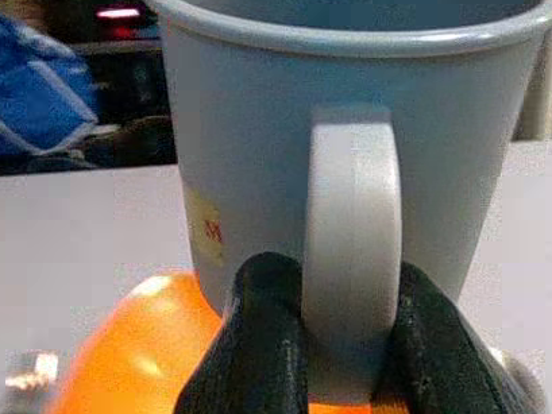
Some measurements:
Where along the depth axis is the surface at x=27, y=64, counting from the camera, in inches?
35.0
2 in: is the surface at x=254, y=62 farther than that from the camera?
yes
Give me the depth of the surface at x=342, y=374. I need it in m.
0.077
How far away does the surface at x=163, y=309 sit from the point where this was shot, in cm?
31.4
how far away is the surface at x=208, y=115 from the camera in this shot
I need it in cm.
10.3
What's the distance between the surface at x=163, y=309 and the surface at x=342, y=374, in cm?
25.2
